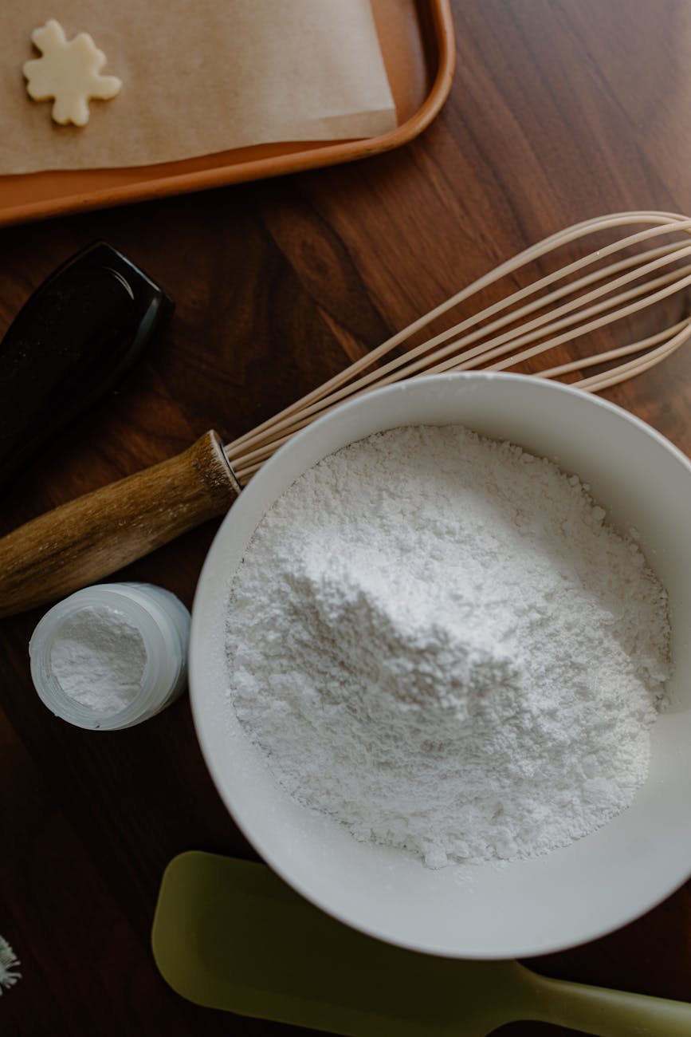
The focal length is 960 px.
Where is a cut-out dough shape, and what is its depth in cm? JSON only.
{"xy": [68, 73], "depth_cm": 36.8}
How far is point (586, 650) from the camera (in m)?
0.33
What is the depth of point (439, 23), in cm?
36.5
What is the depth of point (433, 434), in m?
0.34
